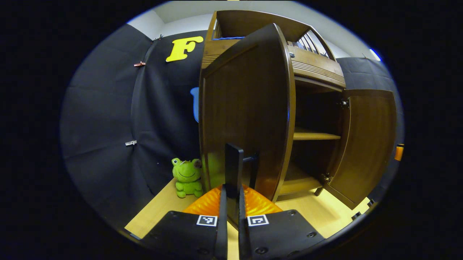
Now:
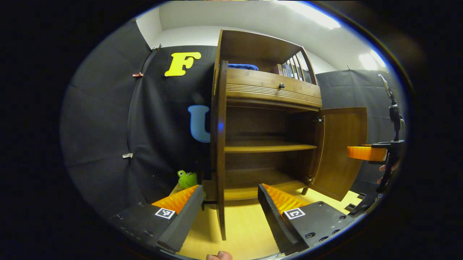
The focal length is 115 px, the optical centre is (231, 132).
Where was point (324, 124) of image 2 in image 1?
[349, 108]
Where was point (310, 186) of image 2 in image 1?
[326, 187]
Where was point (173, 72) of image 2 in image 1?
[174, 57]
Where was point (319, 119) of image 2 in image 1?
[344, 101]
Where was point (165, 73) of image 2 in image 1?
[167, 59]
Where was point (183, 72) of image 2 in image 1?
[185, 56]
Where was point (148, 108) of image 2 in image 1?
[151, 94]
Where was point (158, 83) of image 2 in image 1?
[160, 69]
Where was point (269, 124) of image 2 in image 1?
hidden
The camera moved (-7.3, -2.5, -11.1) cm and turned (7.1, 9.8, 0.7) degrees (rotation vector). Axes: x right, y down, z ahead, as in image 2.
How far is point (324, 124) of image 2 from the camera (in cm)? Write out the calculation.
In image 1: (349, 108)
Lens distortion: too large to triangulate
Estimated depth ≈ 44.0 cm
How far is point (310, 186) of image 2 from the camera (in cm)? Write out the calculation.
In image 1: (326, 187)
Lens distortion: too large to triangulate
Estimated depth ≈ 48.7 cm
